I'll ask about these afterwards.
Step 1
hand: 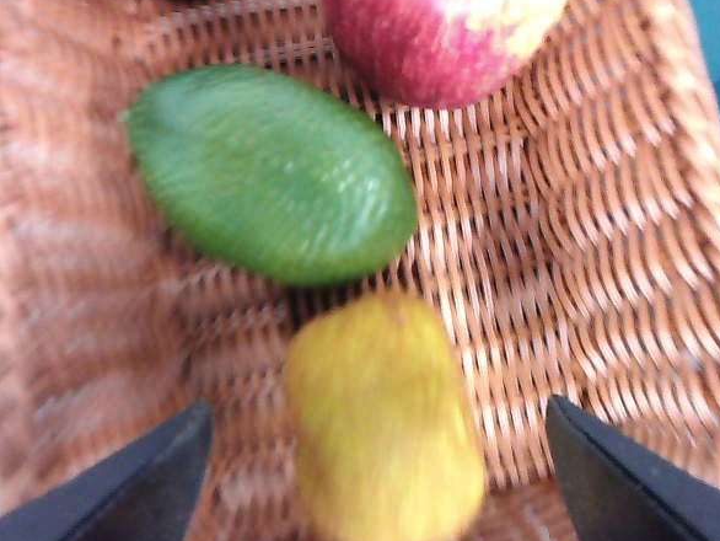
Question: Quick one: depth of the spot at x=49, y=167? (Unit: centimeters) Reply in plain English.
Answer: 15.6 centimetres from the camera.

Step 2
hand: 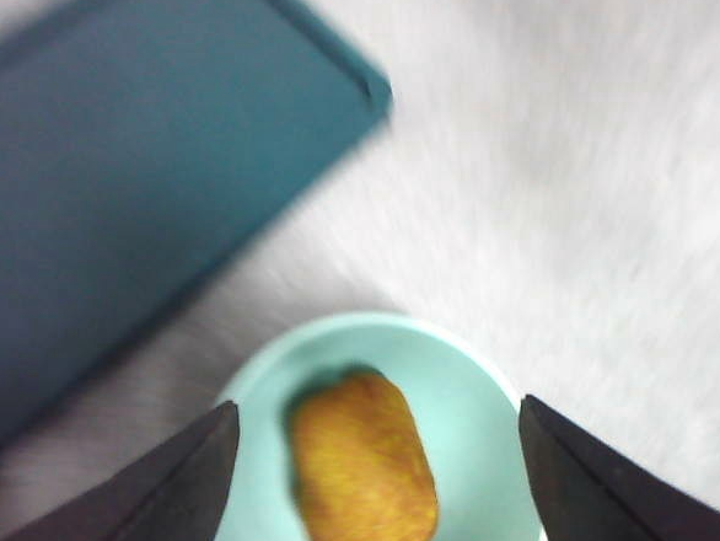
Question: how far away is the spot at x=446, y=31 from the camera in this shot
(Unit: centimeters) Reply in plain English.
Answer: It's 32.9 centimetres away.

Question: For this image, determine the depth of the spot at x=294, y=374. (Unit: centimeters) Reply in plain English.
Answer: 22.9 centimetres or so.

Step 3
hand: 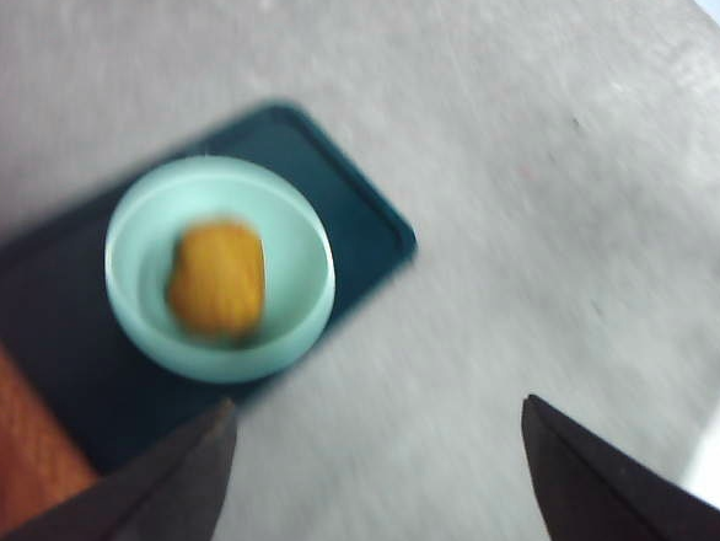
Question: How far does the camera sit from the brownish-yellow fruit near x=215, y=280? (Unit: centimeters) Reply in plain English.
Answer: Depth: 31.8 centimetres.

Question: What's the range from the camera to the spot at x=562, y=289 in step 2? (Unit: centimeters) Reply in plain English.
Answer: It's 28.3 centimetres away.

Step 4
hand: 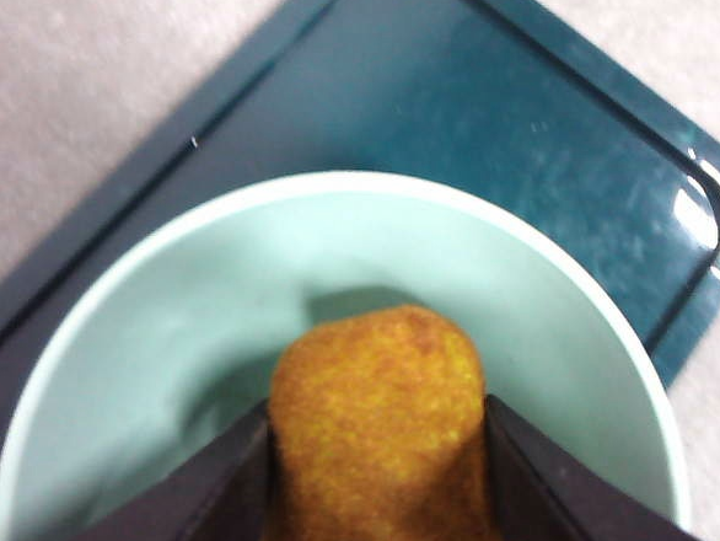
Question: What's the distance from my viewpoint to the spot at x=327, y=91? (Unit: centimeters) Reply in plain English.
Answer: 17.5 centimetres from the camera.

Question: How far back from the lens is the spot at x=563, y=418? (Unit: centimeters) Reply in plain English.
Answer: About 12.3 centimetres.

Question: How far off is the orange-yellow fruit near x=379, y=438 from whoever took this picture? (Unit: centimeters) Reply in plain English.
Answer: It's roughly 9.9 centimetres from the lens.

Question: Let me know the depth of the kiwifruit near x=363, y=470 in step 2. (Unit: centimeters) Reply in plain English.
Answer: Looks like 19.8 centimetres.

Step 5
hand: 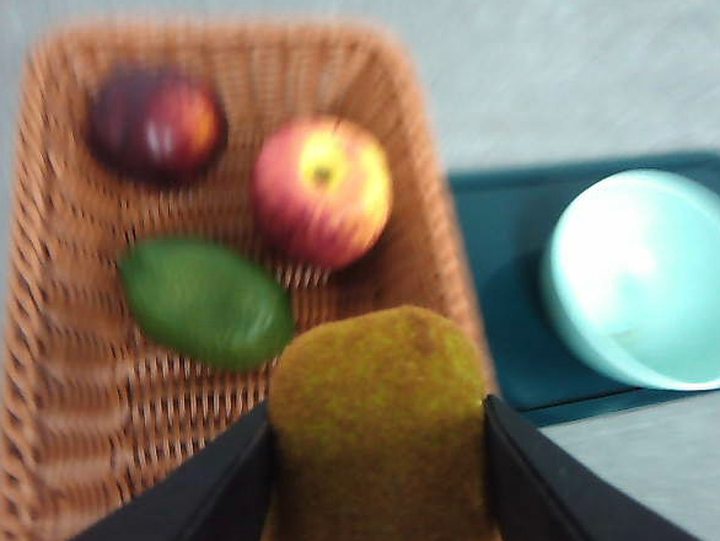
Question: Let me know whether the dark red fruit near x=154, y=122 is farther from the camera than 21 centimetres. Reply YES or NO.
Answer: YES

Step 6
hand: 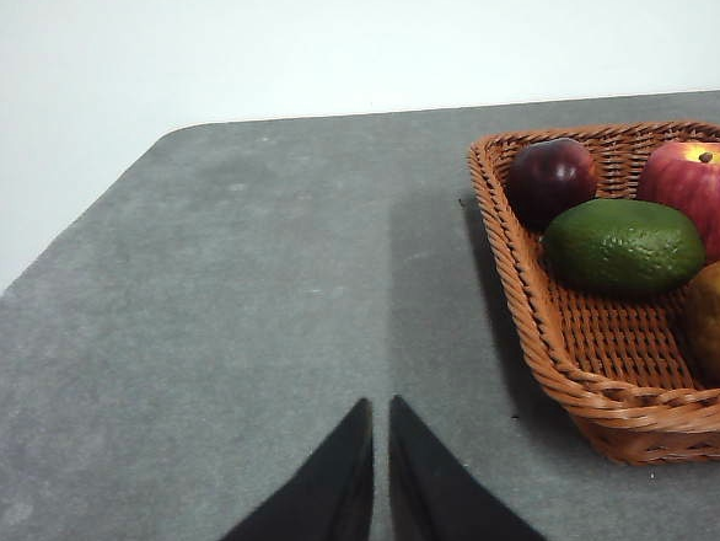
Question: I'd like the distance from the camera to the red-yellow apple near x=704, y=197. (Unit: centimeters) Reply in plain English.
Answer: 30.9 centimetres.

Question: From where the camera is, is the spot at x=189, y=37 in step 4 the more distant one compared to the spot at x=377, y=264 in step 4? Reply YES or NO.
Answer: YES

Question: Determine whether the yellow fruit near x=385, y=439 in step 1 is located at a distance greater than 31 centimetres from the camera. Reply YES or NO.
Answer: NO

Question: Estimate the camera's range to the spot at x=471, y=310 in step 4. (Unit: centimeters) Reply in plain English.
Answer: That's 13.4 centimetres.

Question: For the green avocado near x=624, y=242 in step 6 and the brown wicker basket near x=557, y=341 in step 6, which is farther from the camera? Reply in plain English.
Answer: That's the green avocado.

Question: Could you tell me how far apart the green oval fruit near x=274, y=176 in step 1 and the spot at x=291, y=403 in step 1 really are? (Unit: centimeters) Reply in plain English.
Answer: Estimated: 6.2 centimetres.

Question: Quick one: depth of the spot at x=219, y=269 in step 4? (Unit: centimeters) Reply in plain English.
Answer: Around 12.4 centimetres.

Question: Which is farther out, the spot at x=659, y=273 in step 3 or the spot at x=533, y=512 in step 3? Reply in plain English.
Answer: The spot at x=659, y=273 in step 3 is the more distant one.

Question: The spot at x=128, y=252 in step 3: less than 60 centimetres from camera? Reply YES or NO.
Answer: YES

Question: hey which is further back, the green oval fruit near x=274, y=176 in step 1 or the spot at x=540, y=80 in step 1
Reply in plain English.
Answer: Farther: the spot at x=540, y=80 in step 1

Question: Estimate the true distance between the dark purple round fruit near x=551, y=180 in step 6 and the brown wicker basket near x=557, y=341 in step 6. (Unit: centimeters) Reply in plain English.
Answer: It's about 17.5 centimetres.

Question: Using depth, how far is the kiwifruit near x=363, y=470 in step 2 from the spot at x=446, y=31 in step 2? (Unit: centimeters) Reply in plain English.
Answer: About 25.3 centimetres.

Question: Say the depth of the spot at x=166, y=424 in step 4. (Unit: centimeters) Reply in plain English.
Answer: Looks like 13.3 centimetres.

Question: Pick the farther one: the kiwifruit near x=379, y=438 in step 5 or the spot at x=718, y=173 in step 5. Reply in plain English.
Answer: The spot at x=718, y=173 in step 5 is the more distant one.

